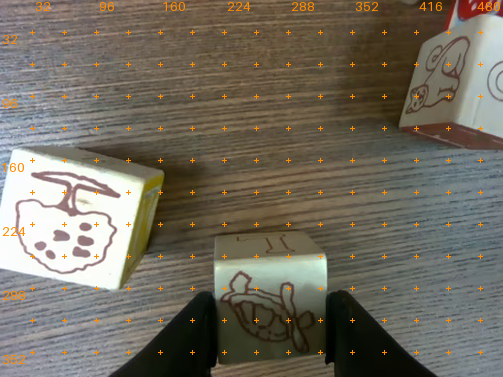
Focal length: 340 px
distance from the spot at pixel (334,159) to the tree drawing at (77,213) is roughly 81mm
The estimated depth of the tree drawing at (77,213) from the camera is 84mm.
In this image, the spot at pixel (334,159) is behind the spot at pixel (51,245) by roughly 34mm.
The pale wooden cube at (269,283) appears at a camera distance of 90mm.
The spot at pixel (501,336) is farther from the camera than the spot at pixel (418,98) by 25mm.
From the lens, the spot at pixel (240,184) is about 118mm away.
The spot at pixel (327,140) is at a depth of 118mm.
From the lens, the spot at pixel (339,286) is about 125mm away.
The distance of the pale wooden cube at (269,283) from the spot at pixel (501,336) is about 114mm.
